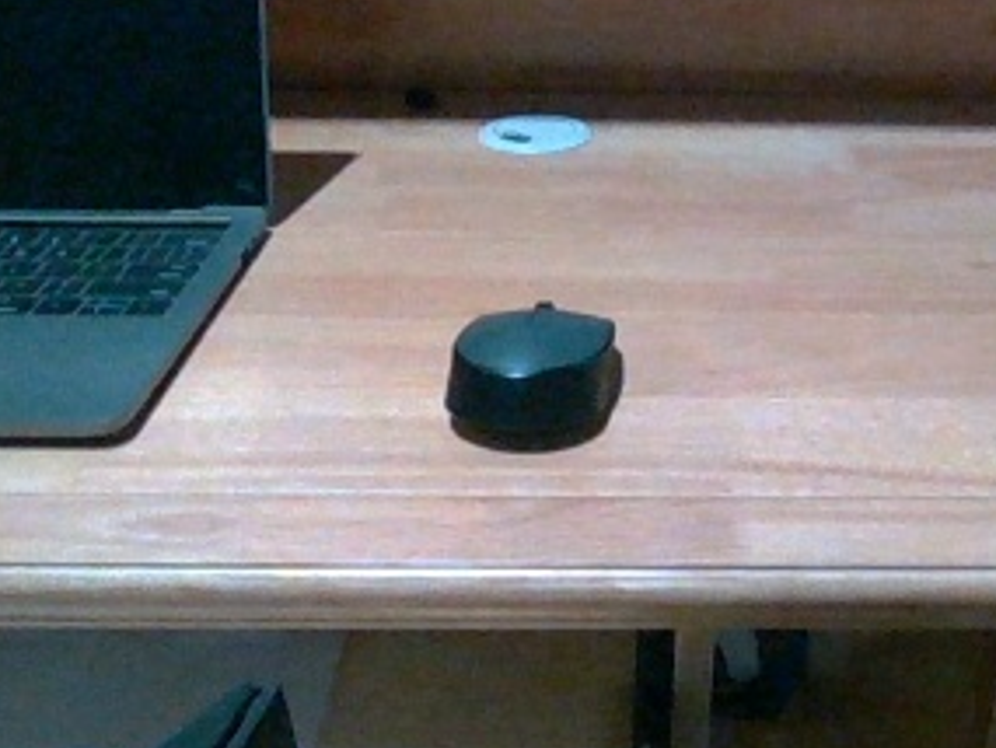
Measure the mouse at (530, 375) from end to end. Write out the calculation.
Actual size ≈ 6.2 cm
Endpoints: (449, 375), (620, 375)
Apparent size = 620 - 449 = 171 px
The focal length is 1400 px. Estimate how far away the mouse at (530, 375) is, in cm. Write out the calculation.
Depth = focal length * actual size / apparent size = 1400 * 6.2 / 171 = 50.8 cm
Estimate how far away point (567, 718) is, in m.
0.471
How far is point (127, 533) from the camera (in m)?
0.443
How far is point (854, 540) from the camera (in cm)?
45.3
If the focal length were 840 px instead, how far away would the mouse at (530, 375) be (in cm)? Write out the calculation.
Depth = focal length * actual size / apparent size = 840 * 6.2 / 171 = 30.5 cm
